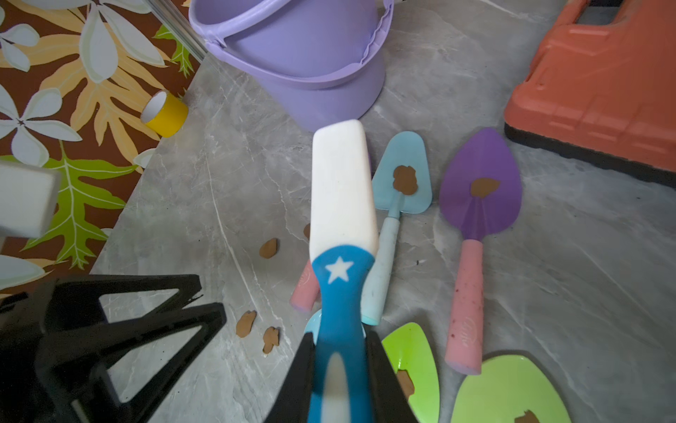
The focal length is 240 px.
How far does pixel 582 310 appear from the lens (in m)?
0.186

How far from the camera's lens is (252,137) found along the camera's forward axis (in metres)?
0.432

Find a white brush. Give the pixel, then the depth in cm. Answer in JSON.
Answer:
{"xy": [342, 190], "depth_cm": 12.7}

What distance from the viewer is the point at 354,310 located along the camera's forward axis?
0.295 feet

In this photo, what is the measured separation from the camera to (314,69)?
25.1 cm

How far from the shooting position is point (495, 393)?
0.608ft

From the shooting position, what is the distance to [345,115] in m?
0.325

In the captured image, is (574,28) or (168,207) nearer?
(574,28)

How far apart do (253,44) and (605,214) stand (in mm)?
341

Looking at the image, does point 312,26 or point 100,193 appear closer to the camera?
point 312,26

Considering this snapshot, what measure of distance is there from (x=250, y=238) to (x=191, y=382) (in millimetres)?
182

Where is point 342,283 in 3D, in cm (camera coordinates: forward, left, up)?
(9.6, -0.3, -2.8)

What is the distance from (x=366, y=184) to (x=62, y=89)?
2.213 feet

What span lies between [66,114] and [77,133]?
35 mm

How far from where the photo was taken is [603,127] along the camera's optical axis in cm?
18.0

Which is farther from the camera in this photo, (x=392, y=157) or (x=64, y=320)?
(x=392, y=157)

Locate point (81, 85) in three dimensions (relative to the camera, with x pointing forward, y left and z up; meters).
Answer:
(0.482, 0.519, 0.237)

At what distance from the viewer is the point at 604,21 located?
0.844 feet
